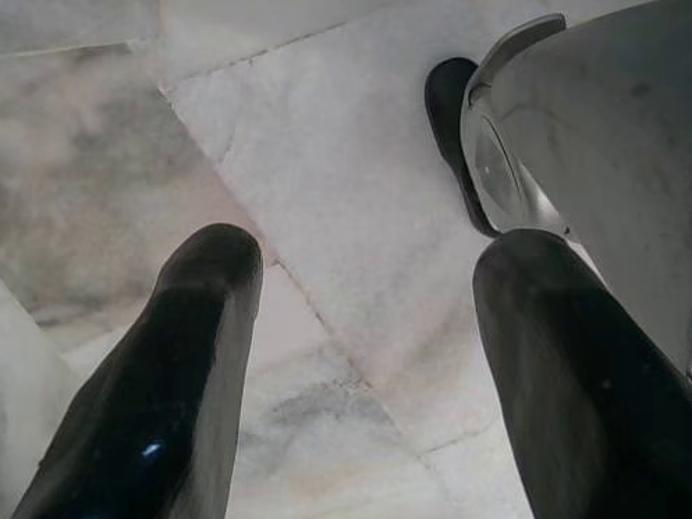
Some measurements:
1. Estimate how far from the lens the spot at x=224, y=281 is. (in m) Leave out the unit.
0.079
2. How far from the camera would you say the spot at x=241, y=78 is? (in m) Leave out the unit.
0.555
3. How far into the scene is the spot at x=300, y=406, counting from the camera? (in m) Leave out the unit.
0.656
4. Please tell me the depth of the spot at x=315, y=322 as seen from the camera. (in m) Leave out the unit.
0.627
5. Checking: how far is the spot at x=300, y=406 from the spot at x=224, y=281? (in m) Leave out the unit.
0.601
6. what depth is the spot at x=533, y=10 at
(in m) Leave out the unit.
0.532
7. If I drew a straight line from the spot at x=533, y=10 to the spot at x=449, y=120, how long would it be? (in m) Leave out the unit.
0.134
